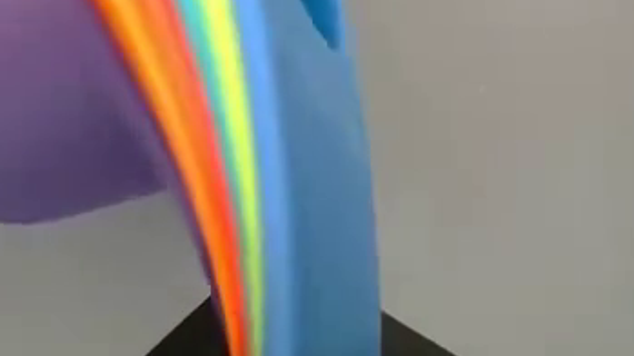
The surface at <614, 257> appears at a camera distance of 21 cm.
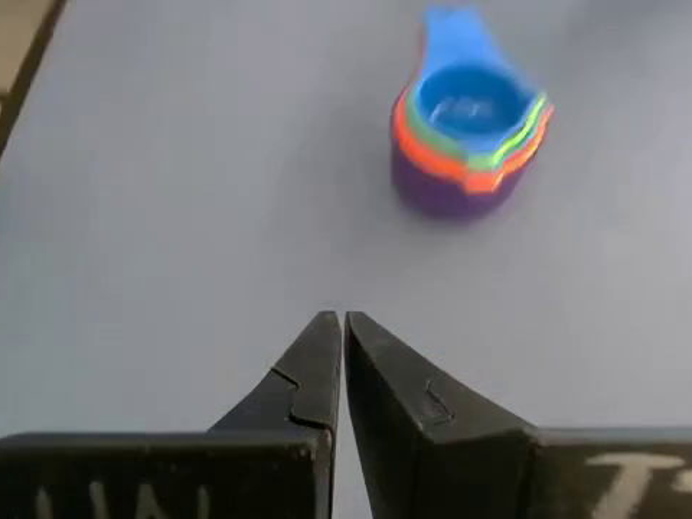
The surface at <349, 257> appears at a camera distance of 28 cm.
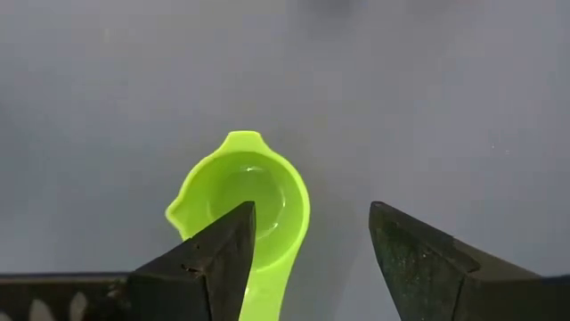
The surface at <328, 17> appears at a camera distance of 18 cm.
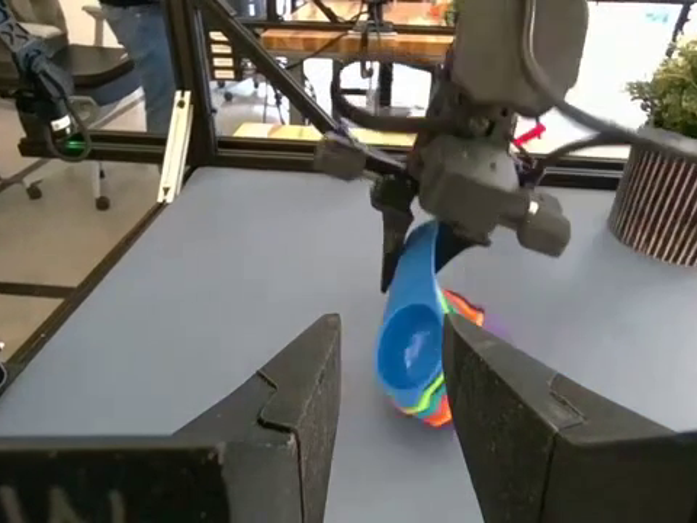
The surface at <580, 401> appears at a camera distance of 7 cm.
